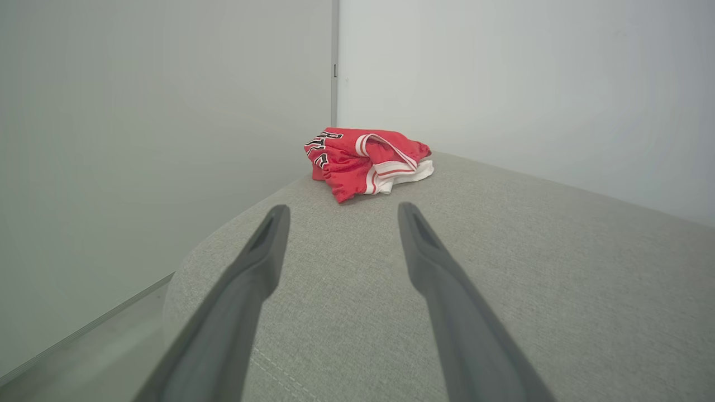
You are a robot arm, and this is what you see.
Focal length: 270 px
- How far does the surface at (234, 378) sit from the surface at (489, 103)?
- Approximately 29.5 inches.
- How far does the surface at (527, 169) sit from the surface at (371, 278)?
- Approximately 23.4 inches.
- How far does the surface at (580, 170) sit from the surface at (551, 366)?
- Approximately 22.8 inches.
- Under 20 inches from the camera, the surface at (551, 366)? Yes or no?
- yes
